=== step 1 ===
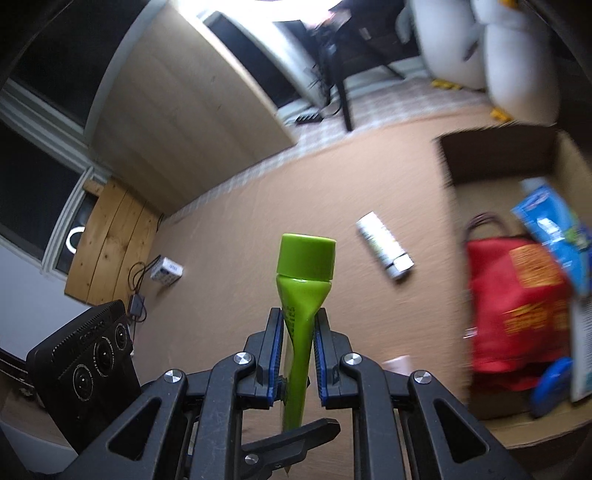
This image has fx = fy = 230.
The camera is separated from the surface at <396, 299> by 207 mm.
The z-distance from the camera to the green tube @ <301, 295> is 104 mm.
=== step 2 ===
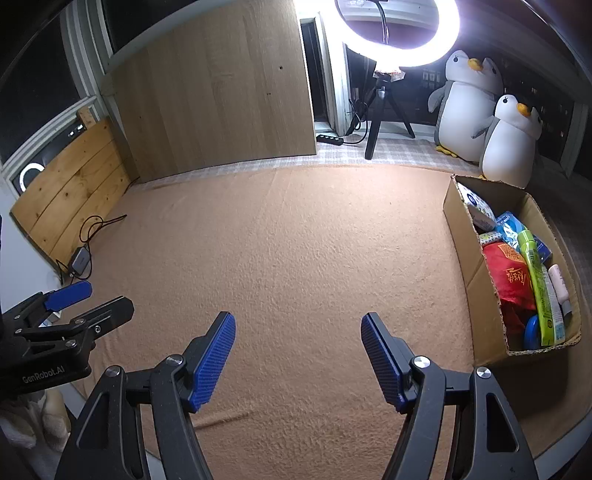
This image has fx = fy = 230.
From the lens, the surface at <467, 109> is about 303 mm away.
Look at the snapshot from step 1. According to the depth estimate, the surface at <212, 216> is 491 mm from the camera.
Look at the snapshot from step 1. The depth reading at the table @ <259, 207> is 395 mm.
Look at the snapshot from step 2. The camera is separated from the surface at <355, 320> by 237 mm.
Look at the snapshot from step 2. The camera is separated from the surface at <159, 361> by 236 mm.
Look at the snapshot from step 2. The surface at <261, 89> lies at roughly 384 mm from the camera.
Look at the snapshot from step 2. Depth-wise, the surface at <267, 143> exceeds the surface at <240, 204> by 71 mm.
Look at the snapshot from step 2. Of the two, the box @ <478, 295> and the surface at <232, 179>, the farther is the surface at <232, 179>.
